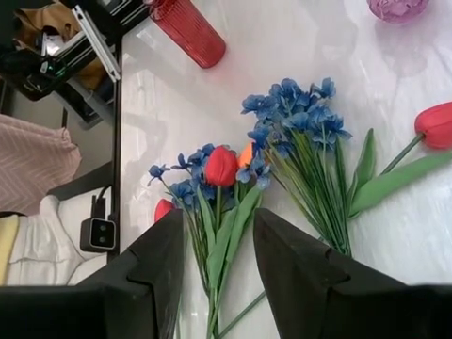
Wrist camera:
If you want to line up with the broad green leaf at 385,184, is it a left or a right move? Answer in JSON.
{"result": "right"}
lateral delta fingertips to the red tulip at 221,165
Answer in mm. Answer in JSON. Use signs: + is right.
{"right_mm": 26}
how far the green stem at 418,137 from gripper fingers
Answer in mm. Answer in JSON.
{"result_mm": 256}
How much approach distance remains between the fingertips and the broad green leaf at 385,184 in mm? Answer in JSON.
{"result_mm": 152}
